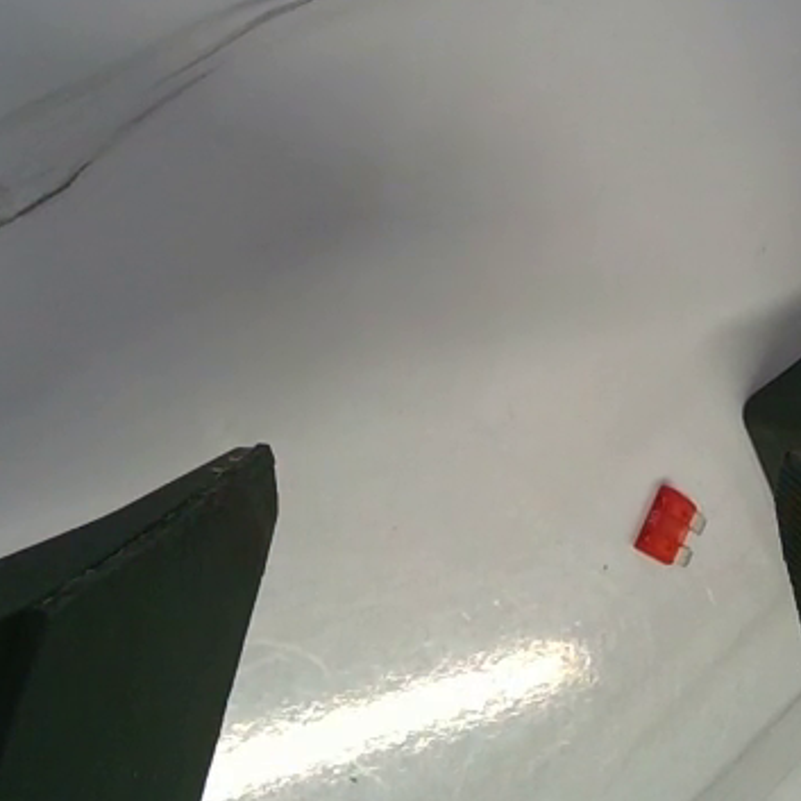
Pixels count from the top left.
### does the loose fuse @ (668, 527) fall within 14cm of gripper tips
yes

